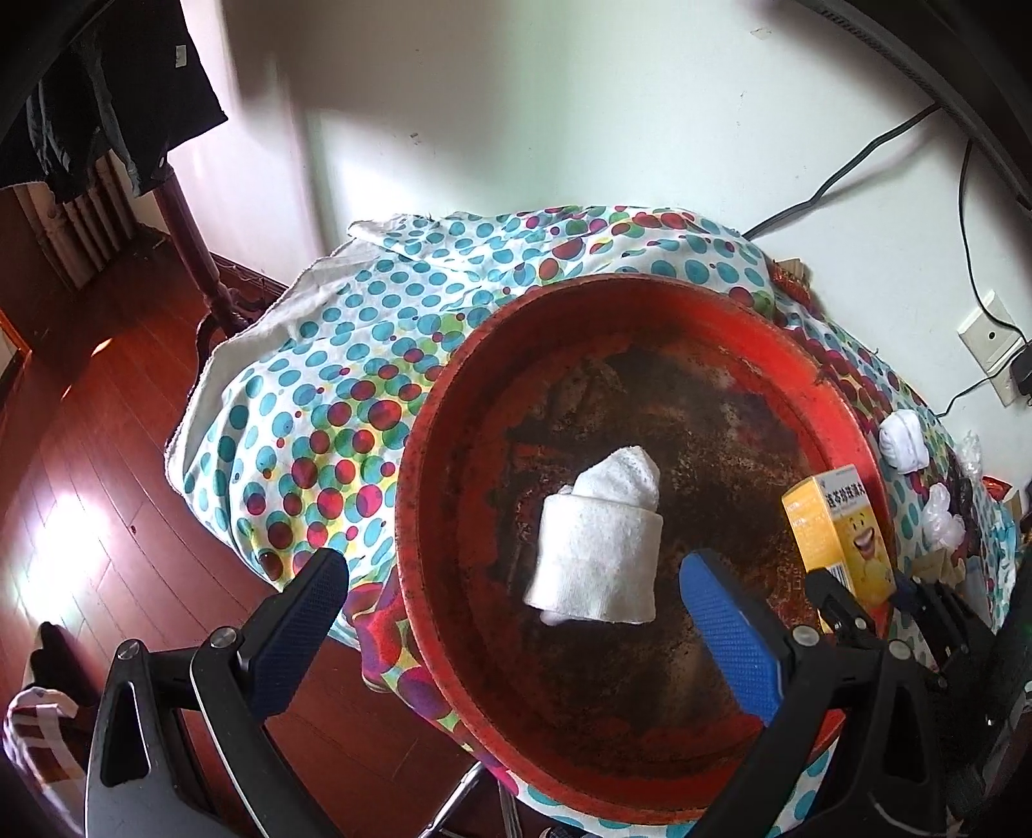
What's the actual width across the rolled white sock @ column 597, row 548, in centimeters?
I'd put it at 5.2 centimeters.
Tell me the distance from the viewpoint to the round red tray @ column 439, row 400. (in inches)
About 7.2 inches.
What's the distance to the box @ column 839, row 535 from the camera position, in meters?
About 0.175 meters.
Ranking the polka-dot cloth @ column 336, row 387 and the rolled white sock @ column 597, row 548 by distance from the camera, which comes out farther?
The polka-dot cloth sits farther back.
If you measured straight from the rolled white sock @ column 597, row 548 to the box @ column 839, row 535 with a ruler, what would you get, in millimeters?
I'd say 167 millimeters.
